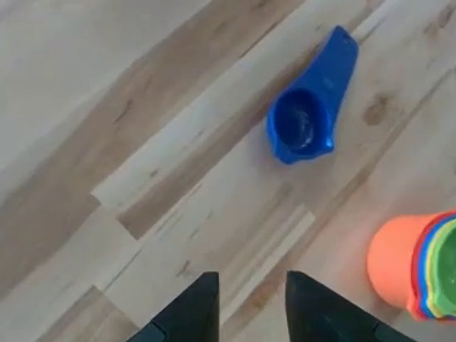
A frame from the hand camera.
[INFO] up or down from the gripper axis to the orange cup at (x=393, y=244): down
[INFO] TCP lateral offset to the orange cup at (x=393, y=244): right: 12 cm
